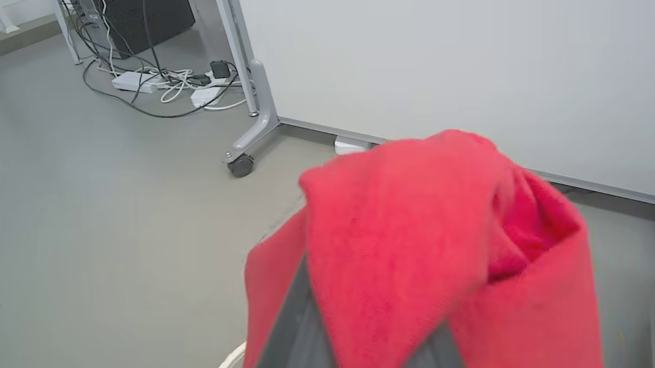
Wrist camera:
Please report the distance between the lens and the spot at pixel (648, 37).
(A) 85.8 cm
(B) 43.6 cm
B
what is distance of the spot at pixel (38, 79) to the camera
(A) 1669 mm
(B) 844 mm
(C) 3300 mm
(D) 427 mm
A
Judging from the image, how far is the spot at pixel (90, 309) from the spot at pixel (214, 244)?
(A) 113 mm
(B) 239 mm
B
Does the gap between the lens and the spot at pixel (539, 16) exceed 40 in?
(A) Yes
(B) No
B
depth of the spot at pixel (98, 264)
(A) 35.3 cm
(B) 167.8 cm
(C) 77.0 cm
C
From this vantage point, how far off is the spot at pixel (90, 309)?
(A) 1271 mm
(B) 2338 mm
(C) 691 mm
C
